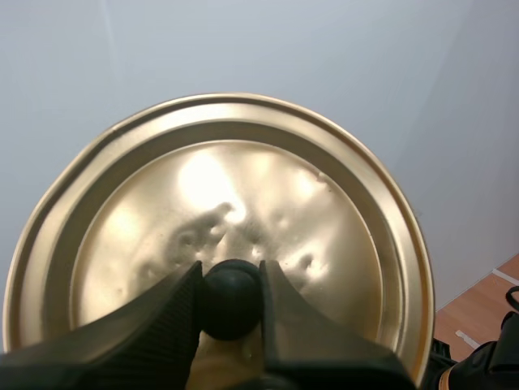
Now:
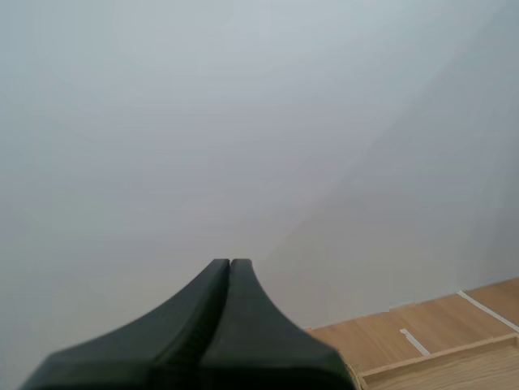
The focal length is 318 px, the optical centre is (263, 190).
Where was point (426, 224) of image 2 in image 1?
[449, 231]
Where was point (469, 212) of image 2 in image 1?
[484, 204]
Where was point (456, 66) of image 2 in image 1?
[439, 82]
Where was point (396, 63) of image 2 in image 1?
[384, 107]
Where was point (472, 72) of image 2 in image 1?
[455, 81]
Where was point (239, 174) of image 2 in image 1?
hidden
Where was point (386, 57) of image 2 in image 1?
[372, 105]
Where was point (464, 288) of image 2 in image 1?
[497, 264]
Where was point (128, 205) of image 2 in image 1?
hidden
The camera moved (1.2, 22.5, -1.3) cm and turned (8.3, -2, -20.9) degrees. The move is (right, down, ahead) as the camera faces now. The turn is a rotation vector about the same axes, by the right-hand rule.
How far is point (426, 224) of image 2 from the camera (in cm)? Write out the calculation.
Match in image 1: (449, 231)
Lens distortion: small
Corrected for the turn = (449, 231) rotated by (-8.3, 2, 20.9) degrees = (435, 351)
Parallax in y = 351 - 224 = 127 px
Pixels from centre = 351 - 190 = 161 px
Depth = (focal length * move down - pixels from centre * move ahead) / parallax = (318 * 22.5 - 161 * (-1.3)) / 127 = (7155 - (-209.3)) / 127 = 7364.3 / 127 = 58.0 cm
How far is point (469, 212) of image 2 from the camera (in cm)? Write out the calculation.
Match in image 1: (484, 204)
Lens distortion: small
Corrected for the turn = (484, 204) rotated by (-8.3, 2, 20.9) degrees = (480, 336)
Parallax in y = 336 - 212 = 124 px
Pixels from centre = 336 - 190 = 146 px
Depth = (focal length * move down - pixels from centre * move ahead) / parallax = (318 * 22.5 - 146 * (-1.3)) / 124 = (7155 - (-189.8)) / 124 = 7344.8 / 124 = 59.2 cm
